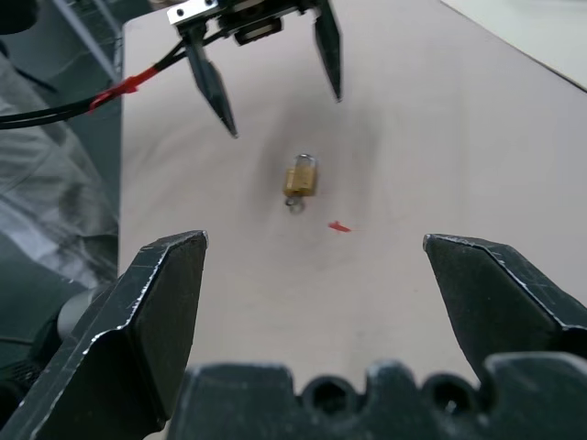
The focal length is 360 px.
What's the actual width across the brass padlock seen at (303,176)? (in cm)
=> 2.3 cm.
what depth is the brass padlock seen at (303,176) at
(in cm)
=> 26.8 cm.
